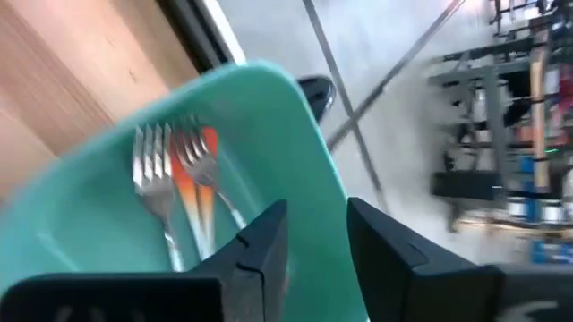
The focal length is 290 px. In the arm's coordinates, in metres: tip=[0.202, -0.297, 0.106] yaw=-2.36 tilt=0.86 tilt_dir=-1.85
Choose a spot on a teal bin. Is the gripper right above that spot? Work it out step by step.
Teal bin: pixel (78, 224)
Where the gripper would land: (188, 191)
Gap right in the picture: about -0.057 m
Gap up in the picture: about -0.014 m
Picture right, in the arm's axes = (cos(yaw), sin(yaw)) = (cos(-2.36), sin(-2.36)) = (-0.710, -0.704)
Picture up, in the arm's axes = (-sin(yaw), cos(yaw)) = (0.704, -0.710)
Move = gap right * picture right + gap up * picture up = -0.057 * (-0.710, -0.704) + (-0.014) * (0.704, -0.710) = (0.031, 0.050) m
Goal = tip + move = (0.202, -0.297) + (0.031, 0.050) = (0.233, -0.247) m
Length of the move = sqrt(0.031^2 + 0.050^2) = 0.059 m
Lined up (within 0.02 m)? 0.059 >= 0.02, so no
